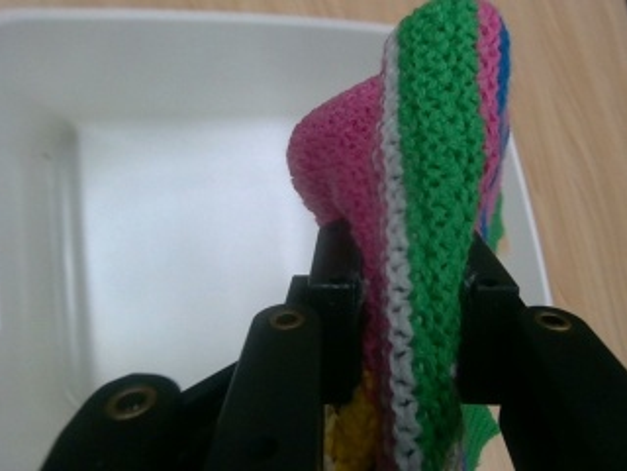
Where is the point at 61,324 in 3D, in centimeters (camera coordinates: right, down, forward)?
(-14.2, 5.1, 25.5)

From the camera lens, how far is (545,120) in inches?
14.78

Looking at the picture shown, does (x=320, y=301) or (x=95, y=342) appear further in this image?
(x=95, y=342)

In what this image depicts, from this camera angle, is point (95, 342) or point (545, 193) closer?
point (95, 342)

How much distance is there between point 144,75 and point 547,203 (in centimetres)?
32.7

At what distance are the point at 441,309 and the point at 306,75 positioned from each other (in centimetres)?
24.0

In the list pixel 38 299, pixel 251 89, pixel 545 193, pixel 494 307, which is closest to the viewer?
pixel 494 307

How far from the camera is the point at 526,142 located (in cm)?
36.5

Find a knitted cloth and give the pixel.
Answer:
(437, 177)

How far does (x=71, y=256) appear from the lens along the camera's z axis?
0.26 metres

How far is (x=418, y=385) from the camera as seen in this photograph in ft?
0.23

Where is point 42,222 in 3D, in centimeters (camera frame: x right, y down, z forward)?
(-15.7, -0.7, 26.1)

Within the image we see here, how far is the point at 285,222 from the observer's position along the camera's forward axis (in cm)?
29.9

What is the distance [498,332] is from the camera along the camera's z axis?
7.2cm

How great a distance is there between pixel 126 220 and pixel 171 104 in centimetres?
7.9

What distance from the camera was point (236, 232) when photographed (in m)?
0.29

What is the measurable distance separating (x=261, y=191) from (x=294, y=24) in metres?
0.11

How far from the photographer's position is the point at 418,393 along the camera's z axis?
0.07 metres
